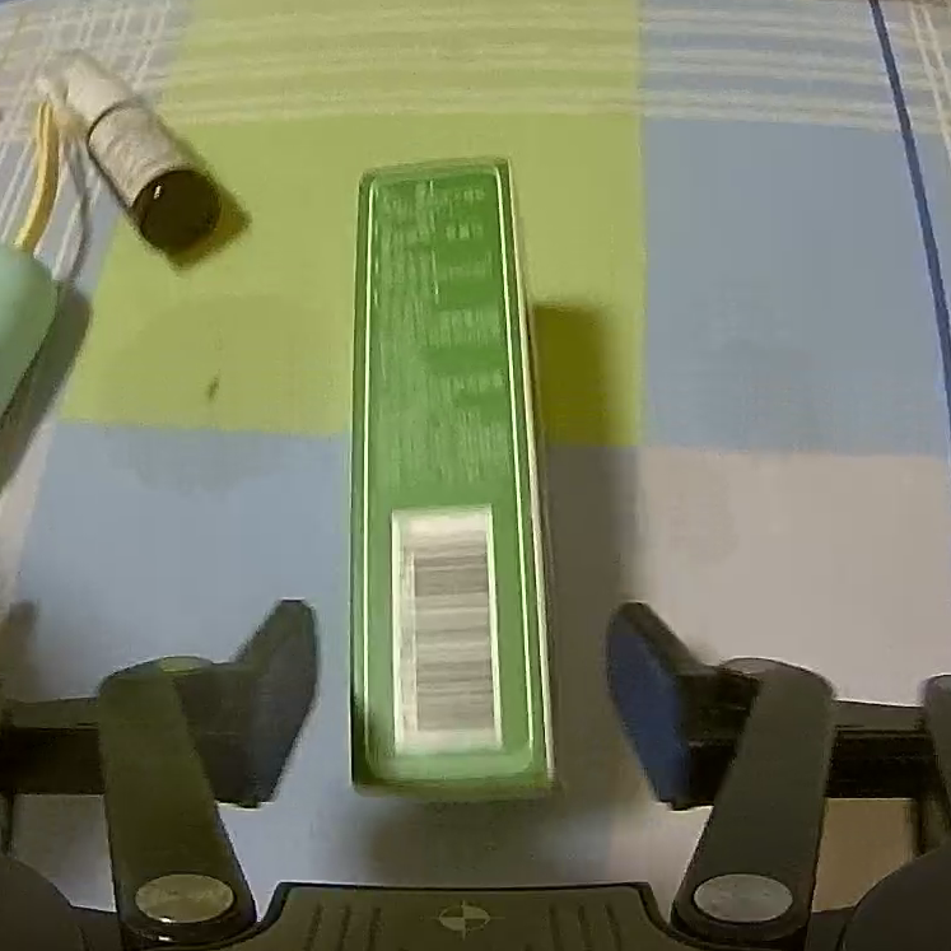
[INFO] the green package at pixel x=447, y=506 breadth (centimeters): 2.6
